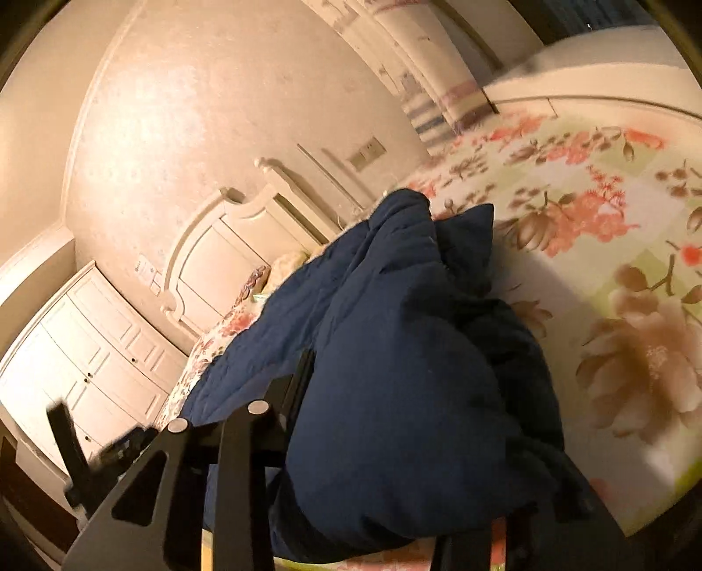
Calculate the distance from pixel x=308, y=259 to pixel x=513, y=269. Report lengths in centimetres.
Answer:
129.7 cm.
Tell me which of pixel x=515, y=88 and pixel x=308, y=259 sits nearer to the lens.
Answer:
Pixel x=515, y=88.
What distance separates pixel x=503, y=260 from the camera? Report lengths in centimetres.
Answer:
18.3 cm.
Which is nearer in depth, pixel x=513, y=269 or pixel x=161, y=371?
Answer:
Pixel x=513, y=269.
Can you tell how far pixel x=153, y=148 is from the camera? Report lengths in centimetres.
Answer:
116.0 cm.
